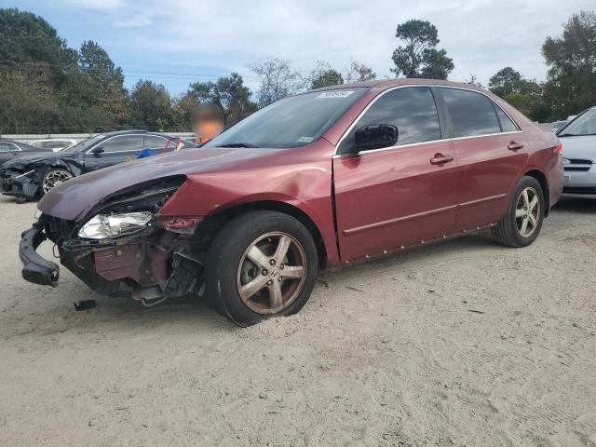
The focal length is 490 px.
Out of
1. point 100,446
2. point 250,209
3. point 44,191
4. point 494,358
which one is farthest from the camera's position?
point 44,191

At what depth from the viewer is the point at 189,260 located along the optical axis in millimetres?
3008

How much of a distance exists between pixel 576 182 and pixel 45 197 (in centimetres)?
649

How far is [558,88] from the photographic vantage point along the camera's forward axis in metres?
50.0

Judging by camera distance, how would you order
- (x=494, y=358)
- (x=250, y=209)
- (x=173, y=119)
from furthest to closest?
(x=173, y=119) → (x=250, y=209) → (x=494, y=358)

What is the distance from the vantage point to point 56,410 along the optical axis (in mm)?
2334

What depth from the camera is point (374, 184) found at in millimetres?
3566

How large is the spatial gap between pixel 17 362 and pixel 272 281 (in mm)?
1560

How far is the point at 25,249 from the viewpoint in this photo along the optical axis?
3.17m

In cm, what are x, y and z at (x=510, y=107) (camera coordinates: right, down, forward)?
(218, -119, 499)

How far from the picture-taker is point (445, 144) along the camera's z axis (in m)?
4.11

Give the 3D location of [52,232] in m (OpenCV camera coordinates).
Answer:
(-1.72, 0.06, 3.43)

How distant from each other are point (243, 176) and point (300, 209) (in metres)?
0.47

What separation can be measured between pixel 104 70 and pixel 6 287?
73181 millimetres

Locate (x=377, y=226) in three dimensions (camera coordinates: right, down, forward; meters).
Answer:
(0.59, 0.02, 3.64)

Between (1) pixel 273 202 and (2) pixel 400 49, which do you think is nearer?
(1) pixel 273 202

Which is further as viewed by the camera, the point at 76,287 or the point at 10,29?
the point at 10,29

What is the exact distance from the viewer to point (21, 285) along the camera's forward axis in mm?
4309

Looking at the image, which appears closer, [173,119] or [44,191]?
[44,191]

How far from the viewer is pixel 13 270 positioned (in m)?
4.82

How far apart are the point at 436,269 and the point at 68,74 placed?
59.1m

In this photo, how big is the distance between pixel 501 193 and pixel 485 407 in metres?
2.80

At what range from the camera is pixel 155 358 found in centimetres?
281
